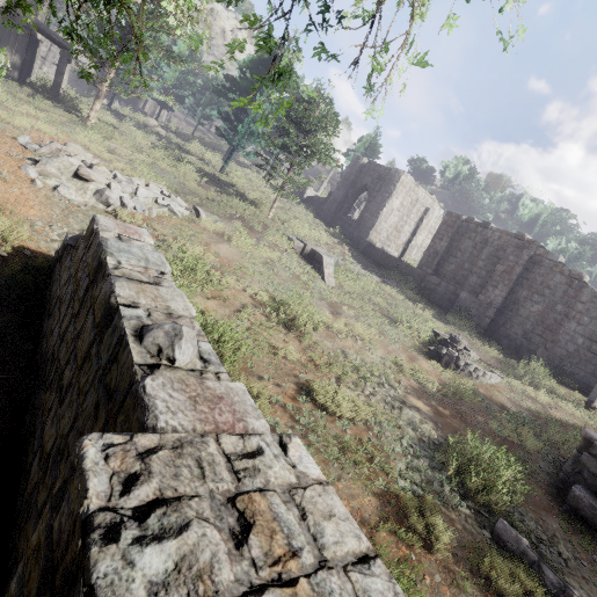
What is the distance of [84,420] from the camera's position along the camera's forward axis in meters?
3.18

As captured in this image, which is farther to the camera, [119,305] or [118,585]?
[119,305]

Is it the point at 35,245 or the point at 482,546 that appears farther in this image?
the point at 35,245

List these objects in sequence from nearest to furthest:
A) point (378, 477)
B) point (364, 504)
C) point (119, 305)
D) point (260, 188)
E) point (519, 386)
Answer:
point (119, 305) → point (364, 504) → point (378, 477) → point (519, 386) → point (260, 188)

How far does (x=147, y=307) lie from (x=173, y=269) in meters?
6.42

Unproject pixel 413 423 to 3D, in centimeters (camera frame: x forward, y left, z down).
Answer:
(900, -279, 300)

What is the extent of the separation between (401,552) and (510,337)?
55.7 feet

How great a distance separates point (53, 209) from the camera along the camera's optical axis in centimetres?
970

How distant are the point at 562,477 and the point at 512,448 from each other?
1262 millimetres

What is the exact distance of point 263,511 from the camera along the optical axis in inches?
74.1

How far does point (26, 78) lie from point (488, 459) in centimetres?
3184

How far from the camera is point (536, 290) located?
18.8 meters

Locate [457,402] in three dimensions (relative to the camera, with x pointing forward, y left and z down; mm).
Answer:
(11099, -4815, 3118)

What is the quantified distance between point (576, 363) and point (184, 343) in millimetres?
19906

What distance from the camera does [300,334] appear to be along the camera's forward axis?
432 inches

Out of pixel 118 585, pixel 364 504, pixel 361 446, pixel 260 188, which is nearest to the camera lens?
pixel 118 585

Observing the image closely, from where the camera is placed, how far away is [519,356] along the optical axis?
18456 mm

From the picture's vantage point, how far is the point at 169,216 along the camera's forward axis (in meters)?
13.8

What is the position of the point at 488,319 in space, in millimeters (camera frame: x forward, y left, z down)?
(20022, -10608, 1125)

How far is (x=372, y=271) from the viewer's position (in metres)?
23.8

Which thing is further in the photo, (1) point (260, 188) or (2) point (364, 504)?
(1) point (260, 188)

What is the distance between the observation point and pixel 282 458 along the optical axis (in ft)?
7.56

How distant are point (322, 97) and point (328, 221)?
501 inches
